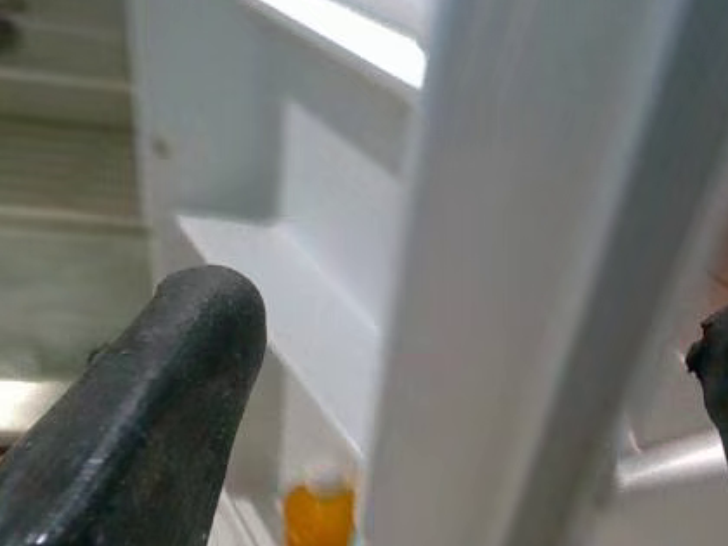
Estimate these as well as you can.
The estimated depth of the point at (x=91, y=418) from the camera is 7 centimeters.
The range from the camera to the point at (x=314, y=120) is 49 centimeters.
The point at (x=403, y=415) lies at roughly 26 centimeters from the camera.
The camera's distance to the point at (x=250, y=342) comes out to 10 centimeters.
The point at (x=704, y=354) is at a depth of 10 centimeters.
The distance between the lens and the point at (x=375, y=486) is 27 centimeters.
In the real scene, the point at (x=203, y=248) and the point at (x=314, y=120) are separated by 13 centimeters, point to point.
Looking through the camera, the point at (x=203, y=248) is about 53 centimeters away.
